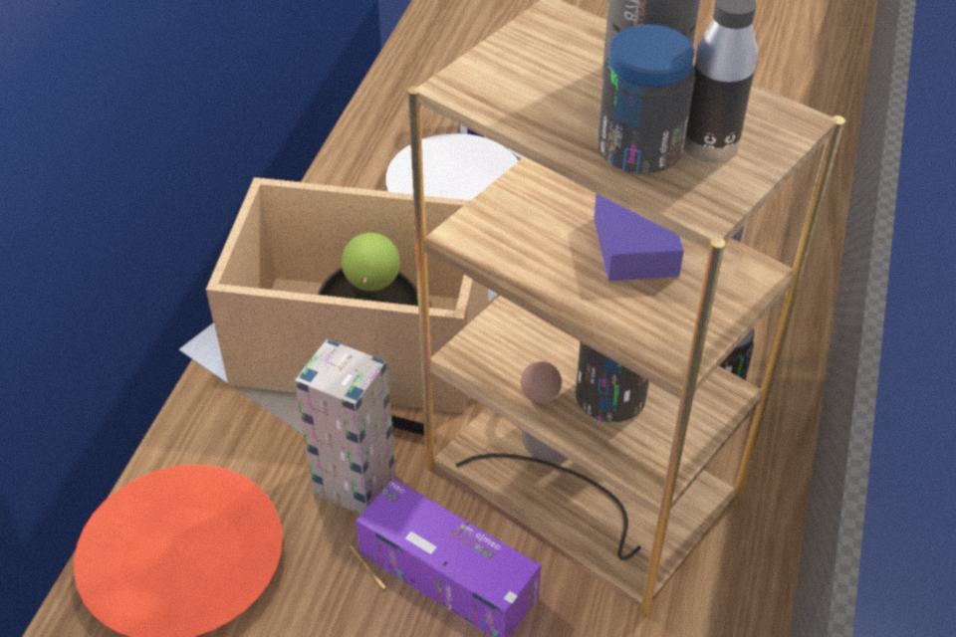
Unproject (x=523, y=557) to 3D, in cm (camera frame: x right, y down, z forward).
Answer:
(4.8, 25.1, 128.3)

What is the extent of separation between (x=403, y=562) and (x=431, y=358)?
221mm

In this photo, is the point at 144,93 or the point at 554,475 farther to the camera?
the point at 144,93

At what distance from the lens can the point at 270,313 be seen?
4.659 ft

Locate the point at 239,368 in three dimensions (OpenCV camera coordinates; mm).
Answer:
(-293, 62, 1504)

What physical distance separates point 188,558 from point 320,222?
0.459 m

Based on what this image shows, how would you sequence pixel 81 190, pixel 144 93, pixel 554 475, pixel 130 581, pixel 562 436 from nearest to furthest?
pixel 562 436 → pixel 130 581 → pixel 554 475 → pixel 81 190 → pixel 144 93

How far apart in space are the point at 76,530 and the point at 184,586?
0.771m

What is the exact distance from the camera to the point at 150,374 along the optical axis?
2162 mm

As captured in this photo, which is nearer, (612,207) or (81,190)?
(612,207)

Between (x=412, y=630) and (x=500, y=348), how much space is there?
0.314m

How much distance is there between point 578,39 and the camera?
110.1cm

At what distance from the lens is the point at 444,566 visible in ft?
4.183

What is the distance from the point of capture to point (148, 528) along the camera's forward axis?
1.382m

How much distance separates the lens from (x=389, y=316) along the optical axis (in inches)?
54.80

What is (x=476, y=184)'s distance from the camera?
1.788 metres

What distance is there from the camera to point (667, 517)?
3.859ft
